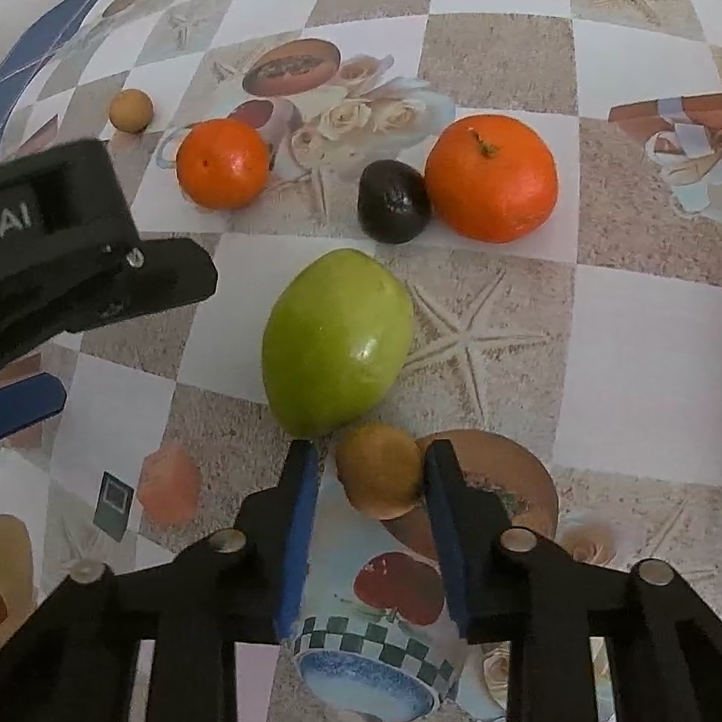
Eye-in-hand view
Question: Give your best guess for how wide the green mango is. Round it.
Answer: around 4 centimetres

Question: How do the dark fruit at [392, 201] and the small brown fruit at [377, 468] compare, which is closer to the camera?
Answer: the small brown fruit

Question: What's the distance to the green mango from the camera position? Round it.
Answer: around 11 centimetres

